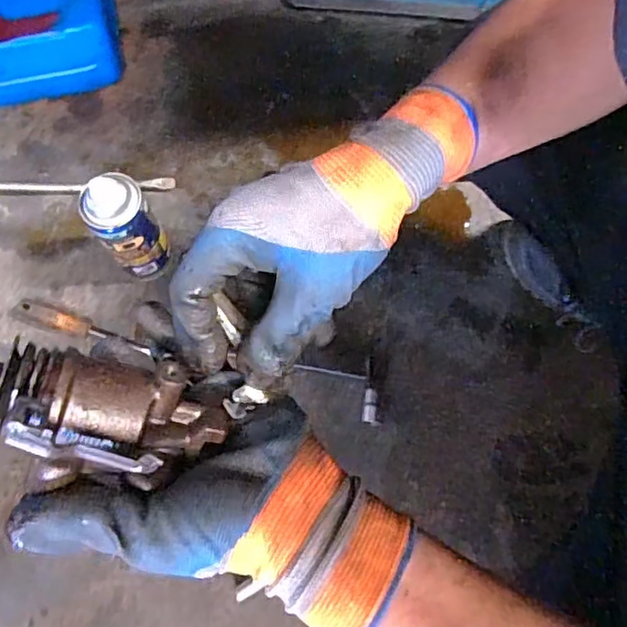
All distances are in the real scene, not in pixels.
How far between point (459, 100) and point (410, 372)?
1.450ft

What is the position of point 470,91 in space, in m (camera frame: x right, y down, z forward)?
(0.080, -0.115, 0.297)

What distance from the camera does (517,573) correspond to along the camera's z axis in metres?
0.62

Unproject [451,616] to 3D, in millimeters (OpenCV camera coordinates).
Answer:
(58, 127, 265)

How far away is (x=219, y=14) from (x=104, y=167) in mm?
290

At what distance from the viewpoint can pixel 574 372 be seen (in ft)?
2.25

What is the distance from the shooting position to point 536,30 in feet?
1.01

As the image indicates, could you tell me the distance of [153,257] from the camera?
0.65 meters

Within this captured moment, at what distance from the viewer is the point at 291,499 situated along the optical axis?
272 millimetres

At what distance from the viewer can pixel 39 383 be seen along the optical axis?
0.25m

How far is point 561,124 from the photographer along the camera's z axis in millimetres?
351

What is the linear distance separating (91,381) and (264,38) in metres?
0.71

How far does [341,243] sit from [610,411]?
20.42 inches

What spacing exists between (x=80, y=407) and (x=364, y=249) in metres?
0.15

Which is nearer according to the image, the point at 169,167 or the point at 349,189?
the point at 349,189

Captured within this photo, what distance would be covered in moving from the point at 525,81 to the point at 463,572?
24.4 centimetres

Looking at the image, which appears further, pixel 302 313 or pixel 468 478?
pixel 468 478

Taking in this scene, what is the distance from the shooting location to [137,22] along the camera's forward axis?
816 millimetres

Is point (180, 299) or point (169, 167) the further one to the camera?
point (169, 167)

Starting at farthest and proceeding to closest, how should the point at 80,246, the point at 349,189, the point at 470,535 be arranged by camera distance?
1. the point at 80,246
2. the point at 470,535
3. the point at 349,189

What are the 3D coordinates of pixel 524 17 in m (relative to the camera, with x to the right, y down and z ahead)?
(0.115, -0.163, 0.315)

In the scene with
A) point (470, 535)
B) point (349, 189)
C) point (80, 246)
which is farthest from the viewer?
point (80, 246)

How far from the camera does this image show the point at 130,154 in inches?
29.43
